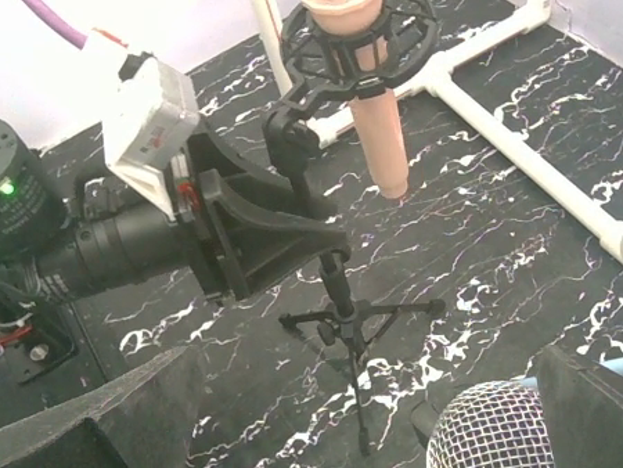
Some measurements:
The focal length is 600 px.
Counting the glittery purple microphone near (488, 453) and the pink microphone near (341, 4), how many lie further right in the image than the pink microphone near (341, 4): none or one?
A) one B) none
A
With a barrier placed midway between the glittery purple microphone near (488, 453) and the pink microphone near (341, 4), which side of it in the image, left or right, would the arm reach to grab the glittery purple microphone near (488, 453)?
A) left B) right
B
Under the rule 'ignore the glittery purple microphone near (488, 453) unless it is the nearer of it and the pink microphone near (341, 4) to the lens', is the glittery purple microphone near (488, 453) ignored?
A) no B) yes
A
